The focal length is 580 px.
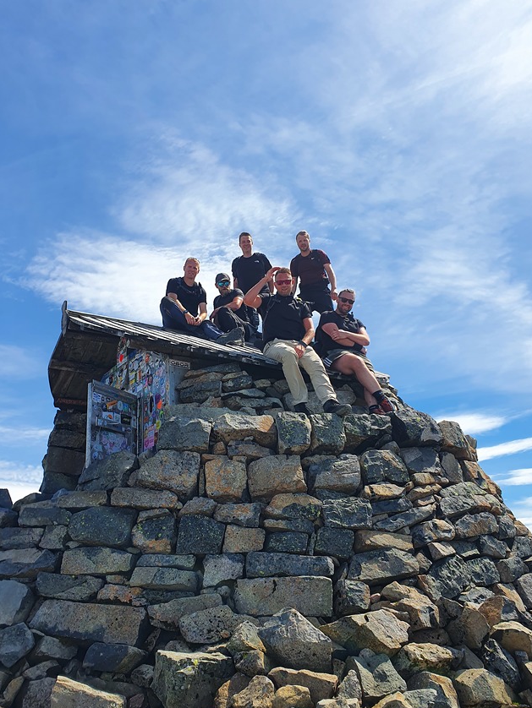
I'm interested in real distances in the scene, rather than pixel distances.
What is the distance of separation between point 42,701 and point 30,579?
1.45 m

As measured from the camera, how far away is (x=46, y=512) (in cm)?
691

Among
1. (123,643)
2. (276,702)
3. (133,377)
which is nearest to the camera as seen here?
(276,702)

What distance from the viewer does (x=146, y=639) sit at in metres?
5.85

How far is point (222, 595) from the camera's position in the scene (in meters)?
6.09

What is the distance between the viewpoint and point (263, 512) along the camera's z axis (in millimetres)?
6808

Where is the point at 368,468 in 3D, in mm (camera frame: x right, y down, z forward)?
(1317, 1478, 7407)

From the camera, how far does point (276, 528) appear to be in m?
6.65

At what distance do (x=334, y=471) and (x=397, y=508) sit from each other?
0.88m

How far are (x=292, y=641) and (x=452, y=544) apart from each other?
8.99ft

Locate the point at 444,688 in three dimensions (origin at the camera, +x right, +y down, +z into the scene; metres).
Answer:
(1.67, 3.13, 5.34)

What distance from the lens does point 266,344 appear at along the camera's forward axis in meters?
9.01

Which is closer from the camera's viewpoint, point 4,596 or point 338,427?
point 4,596

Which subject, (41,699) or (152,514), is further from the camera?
(152,514)

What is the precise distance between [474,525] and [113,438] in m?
5.07

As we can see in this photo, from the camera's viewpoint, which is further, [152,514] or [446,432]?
[446,432]

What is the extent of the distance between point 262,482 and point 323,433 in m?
1.09

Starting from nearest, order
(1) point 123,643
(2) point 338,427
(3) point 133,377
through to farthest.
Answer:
1. (1) point 123,643
2. (2) point 338,427
3. (3) point 133,377

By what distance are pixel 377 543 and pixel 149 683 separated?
286 cm

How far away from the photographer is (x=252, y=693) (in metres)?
4.87

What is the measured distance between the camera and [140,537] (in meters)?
6.50

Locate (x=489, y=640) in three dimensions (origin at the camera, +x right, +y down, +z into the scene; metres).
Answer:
(2.38, 3.06, 6.10)

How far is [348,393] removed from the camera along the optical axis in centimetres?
912
